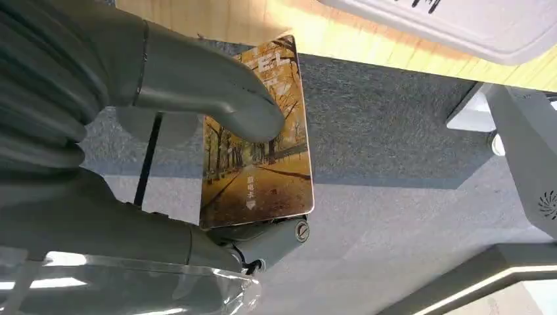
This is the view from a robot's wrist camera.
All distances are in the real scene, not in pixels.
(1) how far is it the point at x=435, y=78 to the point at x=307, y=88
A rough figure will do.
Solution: 20 in
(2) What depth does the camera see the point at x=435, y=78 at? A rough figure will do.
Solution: 44 in
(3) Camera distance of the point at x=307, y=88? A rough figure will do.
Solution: 44 in
